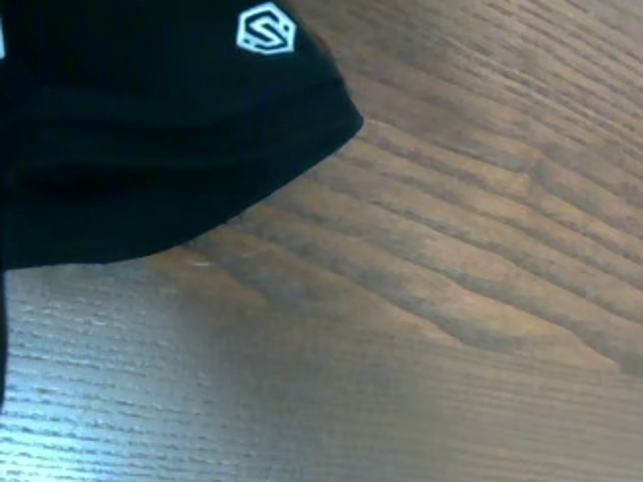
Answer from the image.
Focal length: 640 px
Q: The small white logo is fixed in place; which horizontal direction should the black cloth at (x=79, y=152) be shifted to reach it?
A: right
Q: What vertical direction in the picture is the black cloth at (x=79, y=152) from the small white logo, up or down?
A: down
Q: Is the small white logo wider than 1.1 in in width? Return a boolean.
A: false
